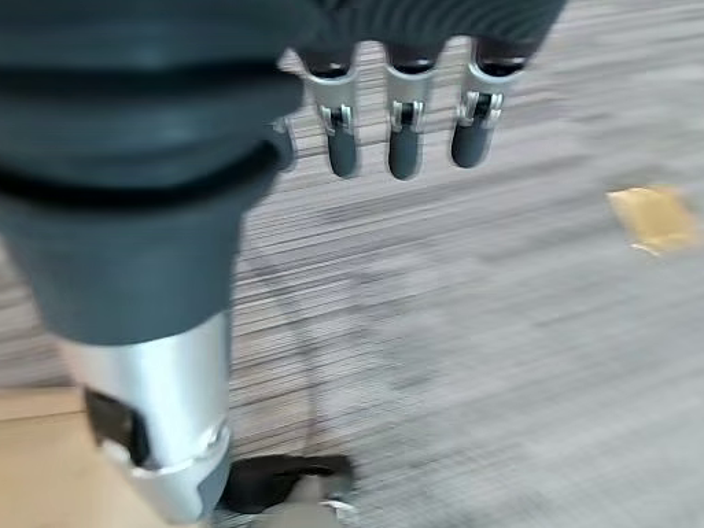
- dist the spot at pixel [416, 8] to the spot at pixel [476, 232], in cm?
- 61.8 centimetres
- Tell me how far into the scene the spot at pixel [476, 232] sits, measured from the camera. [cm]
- 66.6 centimetres
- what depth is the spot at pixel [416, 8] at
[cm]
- 7.6 centimetres
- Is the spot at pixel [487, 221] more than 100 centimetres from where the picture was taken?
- No
